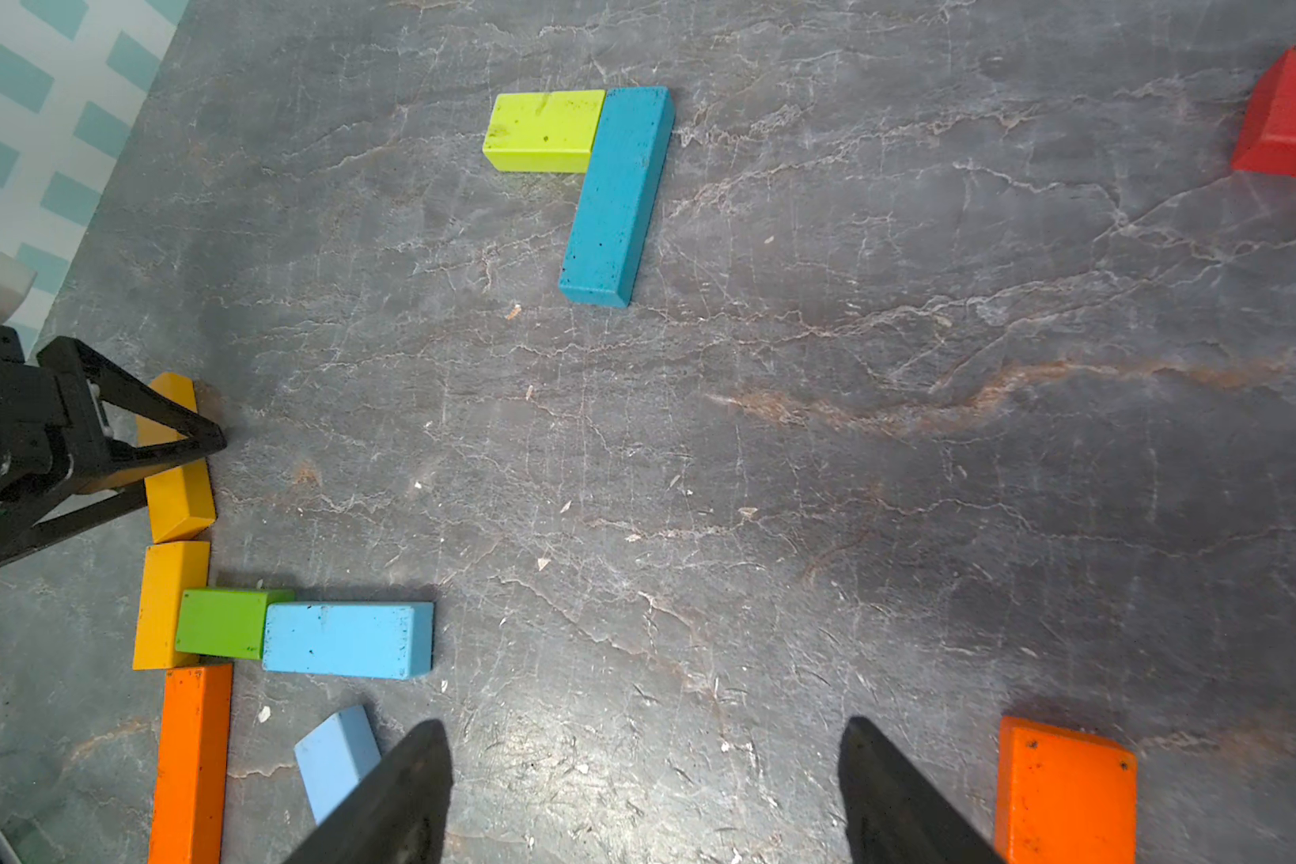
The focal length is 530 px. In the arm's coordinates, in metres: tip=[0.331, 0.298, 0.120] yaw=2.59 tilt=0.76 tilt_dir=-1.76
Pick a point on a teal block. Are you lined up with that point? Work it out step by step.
Teal block: at (613, 198)
Going straight down, the gripper lands at: (741, 680)
Offset right in the picture ~ -0.045 m
Offset up in the picture ~ 0.184 m
Picture right, in the arm's axes = (cos(yaw), sin(yaw)) = (cos(2.59), sin(2.59)) = (-0.852, 0.524)
Picture up, in the arm's axes = (-sin(yaw), cos(yaw)) = (-0.524, -0.852)
Move = offset right * picture right + offset up * picture up = -0.045 * (-0.852, 0.524) + 0.184 * (-0.524, -0.852) = (-0.058, -0.180) m
New position = tip + move = (0.331, 0.298) + (-0.058, -0.180) = (0.273, 0.118) m
Length of the move = sqrt((-0.058)**2 + (-0.180)**2) = 0.189 m
Lined up (within 0.02 m)? 0.189 >= 0.02, so no
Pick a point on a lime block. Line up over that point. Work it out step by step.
Lime block: at (543, 130)
Going straight down, the gripper lands at: (741, 680)
Offset right in the picture ~ -0.080 m
Offset up in the picture ~ 0.224 m
Picture right, in the arm's axes = (cos(yaw), sin(yaw)) = (cos(2.59), sin(2.59)) = (-0.852, 0.524)
Picture up, in the arm's axes = (-sin(yaw), cos(yaw)) = (-0.524, -0.852)
Move = offset right * picture right + offset up * picture up = -0.080 * (-0.852, 0.524) + 0.224 * (-0.524, -0.852) = (-0.049, -0.233) m
New position = tip + move = (0.331, 0.298) + (-0.049, -0.233) = (0.282, 0.065) m
Length of the move = sqrt((-0.049)**2 + (-0.233)**2) = 0.238 m
Lined up to begin with (within 0.02 m)? 0.238 >= 0.02, so no
